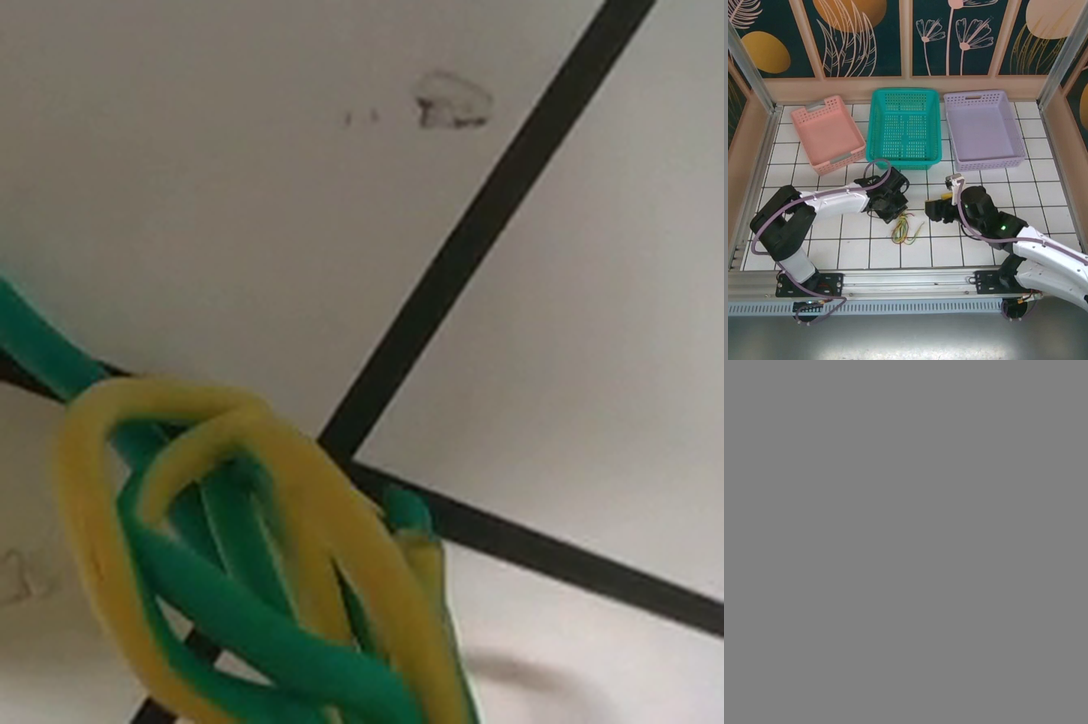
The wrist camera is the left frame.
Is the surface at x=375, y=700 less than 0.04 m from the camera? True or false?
False

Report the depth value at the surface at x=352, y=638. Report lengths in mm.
80 mm

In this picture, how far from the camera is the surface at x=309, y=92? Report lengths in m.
0.087 m

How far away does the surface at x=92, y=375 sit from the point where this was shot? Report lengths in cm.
8.9 cm

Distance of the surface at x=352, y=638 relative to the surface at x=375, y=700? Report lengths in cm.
0.7 cm

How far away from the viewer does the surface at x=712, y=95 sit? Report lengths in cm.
10.0 cm

